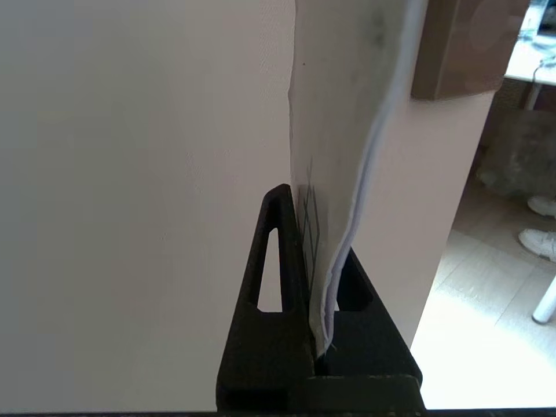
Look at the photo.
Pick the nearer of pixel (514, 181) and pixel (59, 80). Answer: pixel (59, 80)
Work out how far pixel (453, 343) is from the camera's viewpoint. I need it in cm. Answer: 112.0
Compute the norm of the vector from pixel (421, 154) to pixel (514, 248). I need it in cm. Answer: 135.0
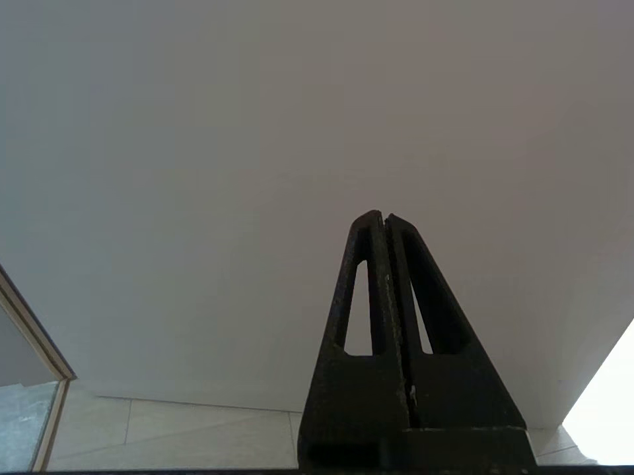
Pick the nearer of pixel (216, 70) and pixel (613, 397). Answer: pixel (216, 70)
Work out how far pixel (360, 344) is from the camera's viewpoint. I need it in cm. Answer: 65.0
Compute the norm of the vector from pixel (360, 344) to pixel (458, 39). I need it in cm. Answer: 43.7
